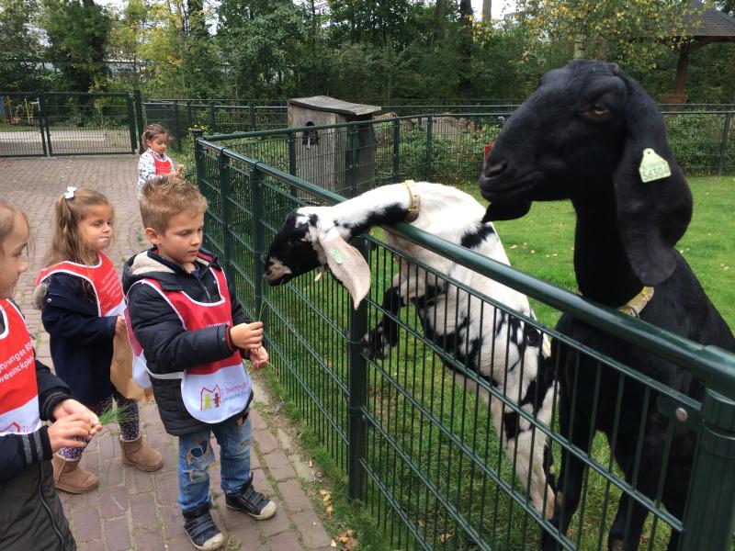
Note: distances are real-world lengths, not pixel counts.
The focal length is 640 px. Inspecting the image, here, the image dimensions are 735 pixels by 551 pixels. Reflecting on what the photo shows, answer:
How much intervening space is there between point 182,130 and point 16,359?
16.8 metres

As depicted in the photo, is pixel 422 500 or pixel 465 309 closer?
pixel 465 309

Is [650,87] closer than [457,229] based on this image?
No

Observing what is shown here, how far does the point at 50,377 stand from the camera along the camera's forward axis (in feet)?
7.48

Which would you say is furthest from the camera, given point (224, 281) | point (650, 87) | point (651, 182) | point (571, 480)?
point (650, 87)

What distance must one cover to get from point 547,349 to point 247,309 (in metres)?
3.05

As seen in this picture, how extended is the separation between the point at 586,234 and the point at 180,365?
1695 millimetres

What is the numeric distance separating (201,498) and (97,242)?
1399mm

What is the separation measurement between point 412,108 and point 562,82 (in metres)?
23.0

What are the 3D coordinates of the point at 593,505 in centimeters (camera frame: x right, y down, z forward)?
(120, 122, 339)

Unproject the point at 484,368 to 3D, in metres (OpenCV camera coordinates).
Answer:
(0.49, 0.39, 2.68)

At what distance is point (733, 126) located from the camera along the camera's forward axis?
14.3 m

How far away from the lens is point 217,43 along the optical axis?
24766mm

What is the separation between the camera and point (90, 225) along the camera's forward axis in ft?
10.7

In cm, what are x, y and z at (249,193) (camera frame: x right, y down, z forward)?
(-89, -62, 482)

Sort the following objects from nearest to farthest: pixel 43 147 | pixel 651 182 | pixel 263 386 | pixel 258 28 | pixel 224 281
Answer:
1. pixel 651 182
2. pixel 224 281
3. pixel 263 386
4. pixel 43 147
5. pixel 258 28

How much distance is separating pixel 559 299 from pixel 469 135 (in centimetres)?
1178

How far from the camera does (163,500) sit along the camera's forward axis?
3490 mm

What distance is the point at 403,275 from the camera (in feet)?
8.89

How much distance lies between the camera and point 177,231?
2826 mm

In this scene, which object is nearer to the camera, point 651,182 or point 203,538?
point 651,182

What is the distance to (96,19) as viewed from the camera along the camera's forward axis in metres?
29.0

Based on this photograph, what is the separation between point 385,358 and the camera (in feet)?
10.1
